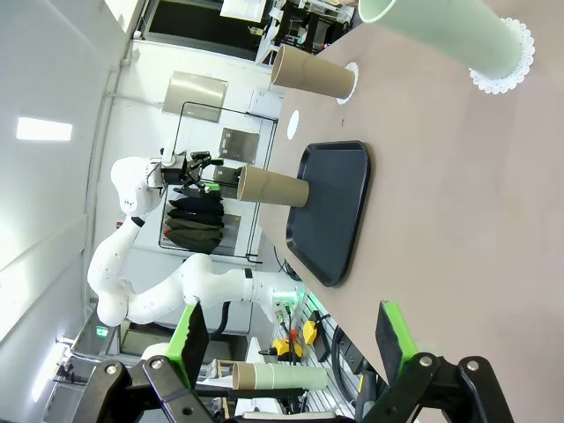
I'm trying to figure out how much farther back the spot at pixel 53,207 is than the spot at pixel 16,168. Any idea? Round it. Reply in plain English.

About 0.9 m further away.

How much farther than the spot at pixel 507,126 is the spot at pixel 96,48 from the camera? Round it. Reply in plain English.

Approximately 2.5 m.

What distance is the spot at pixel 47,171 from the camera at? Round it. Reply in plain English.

About 2.5 m from the camera.

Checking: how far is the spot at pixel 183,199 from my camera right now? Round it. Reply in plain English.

I'd say 4.0 m.

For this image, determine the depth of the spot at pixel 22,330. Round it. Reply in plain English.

Depth: 2.2 m.

